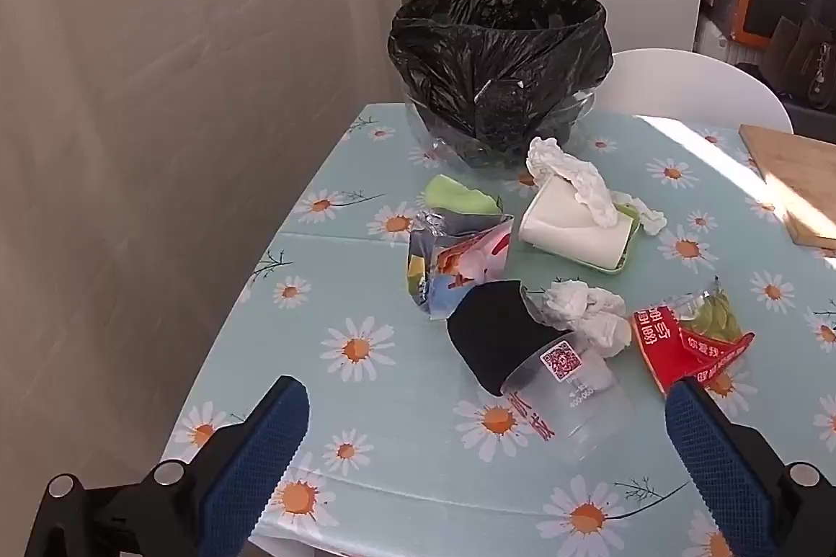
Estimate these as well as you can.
Someone sharing the camera's viewpoint is told to glance toward the red wrapper. With 12 o'clock straight ahead, should they glance nearer 3 o'clock or 9 o'clock? Answer: 3 o'clock
Comparing the black bag near <495, 62> with the frosted plastic cup, is it an error to call the black bag near <495, 62> the smaller one? Answer: yes
If an opening were sized for the frosted plastic cup but the black bag near <495, 62> needed to pass through, would it be too narrow or too wide? Answer: too narrow
Which direction, left or right, would a camera pan that heads away from the red wrapper? Answer: left
